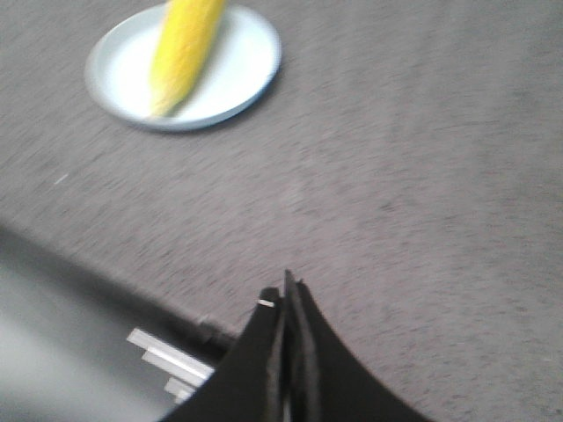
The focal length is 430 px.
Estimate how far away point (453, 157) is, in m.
0.396
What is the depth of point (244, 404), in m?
0.065
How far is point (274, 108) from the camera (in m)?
0.431
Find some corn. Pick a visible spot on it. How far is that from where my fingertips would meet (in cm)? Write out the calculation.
Where the fingertips would meet: pixel (289, 319), depth ≈ 11.7 cm
Corn: pixel (192, 19), depth ≈ 42.8 cm
Forward = object depth - fingertip depth = 42.8 - 11.7 = 31.1 cm
Right of the fingertips ≈ -8.8 cm
Down from the fingertips ≈ -21.0 cm
Total distance = sqrt(forward^2 + right^2 + down^2) = sqrt(31.1^2 + (-8.8)^2 + (-21.0)^2) = 38.5 cm
